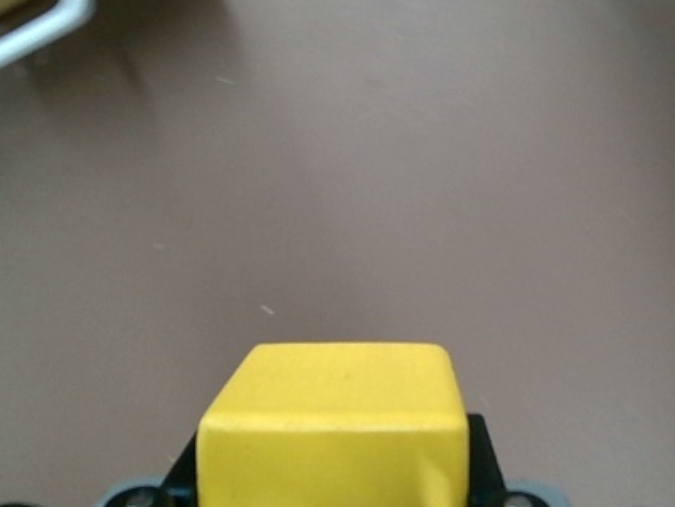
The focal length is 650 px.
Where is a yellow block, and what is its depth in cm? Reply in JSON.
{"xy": [334, 443], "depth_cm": 12.0}
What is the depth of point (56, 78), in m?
0.520
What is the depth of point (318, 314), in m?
0.525
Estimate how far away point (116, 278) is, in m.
0.524
